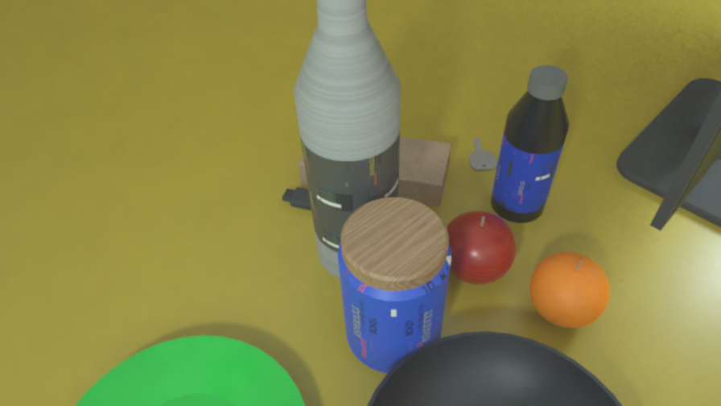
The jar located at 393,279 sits 35.6 centimetres from the camera.
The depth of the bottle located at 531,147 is 48.0 centimetres.
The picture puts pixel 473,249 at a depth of 46.5 centimetres.
